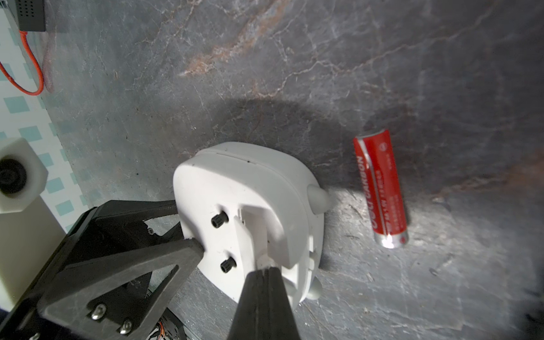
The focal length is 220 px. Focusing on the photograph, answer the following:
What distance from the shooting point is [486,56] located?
70mm

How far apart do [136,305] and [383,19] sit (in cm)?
19.7

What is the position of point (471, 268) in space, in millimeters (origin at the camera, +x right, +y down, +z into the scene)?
(83, 38, 94)

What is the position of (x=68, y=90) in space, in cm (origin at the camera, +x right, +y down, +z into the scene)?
(-30.2, -11.0, 30.4)

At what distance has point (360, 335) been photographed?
0.144 metres

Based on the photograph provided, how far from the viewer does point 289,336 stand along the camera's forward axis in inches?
2.46

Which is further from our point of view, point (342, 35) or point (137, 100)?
point (137, 100)

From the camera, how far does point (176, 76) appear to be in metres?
0.157

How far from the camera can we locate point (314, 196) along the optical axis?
111 mm

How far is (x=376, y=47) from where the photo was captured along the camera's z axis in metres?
0.085

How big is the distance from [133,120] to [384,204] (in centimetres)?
23.9

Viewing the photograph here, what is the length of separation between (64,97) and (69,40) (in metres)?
0.131

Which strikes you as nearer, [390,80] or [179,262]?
[390,80]

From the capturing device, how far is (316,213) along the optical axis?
113 millimetres

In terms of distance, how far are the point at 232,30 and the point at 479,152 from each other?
12.2 centimetres

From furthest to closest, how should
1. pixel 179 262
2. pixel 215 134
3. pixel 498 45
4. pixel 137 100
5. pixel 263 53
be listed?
pixel 137 100, pixel 215 134, pixel 179 262, pixel 263 53, pixel 498 45

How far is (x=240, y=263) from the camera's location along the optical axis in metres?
0.120

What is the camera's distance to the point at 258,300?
0.249 feet

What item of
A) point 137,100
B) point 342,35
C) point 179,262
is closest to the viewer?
point 342,35

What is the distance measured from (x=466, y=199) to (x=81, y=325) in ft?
0.646

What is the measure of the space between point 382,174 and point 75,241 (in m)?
0.189

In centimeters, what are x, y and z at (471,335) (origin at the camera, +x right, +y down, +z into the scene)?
(9.1, 7.0, 10.4)
